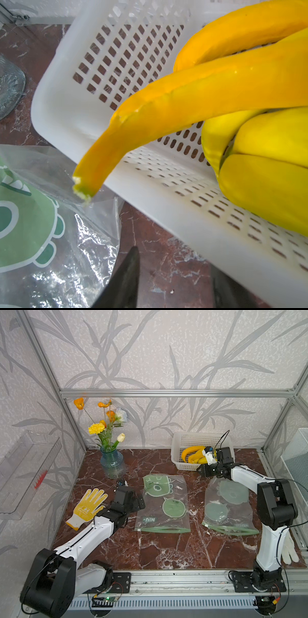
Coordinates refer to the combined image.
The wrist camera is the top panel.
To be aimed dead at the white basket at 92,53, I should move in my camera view up.
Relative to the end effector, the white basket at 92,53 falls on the left.
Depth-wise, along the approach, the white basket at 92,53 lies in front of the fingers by 13 centimetres.
